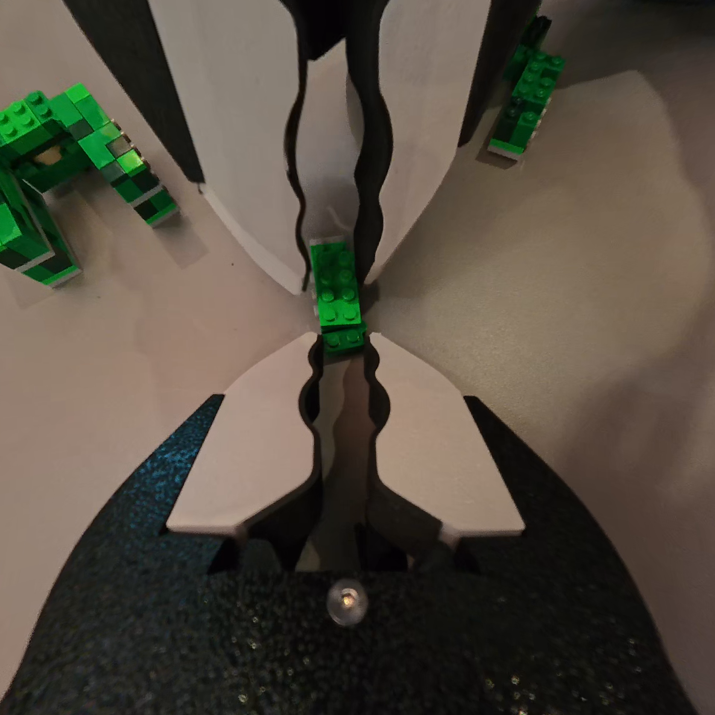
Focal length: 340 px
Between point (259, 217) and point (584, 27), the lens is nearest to point (259, 217).
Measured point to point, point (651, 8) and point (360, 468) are 11.8 inches apart.
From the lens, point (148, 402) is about 5.5 inches away.
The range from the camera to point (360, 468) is 5.3 inches.
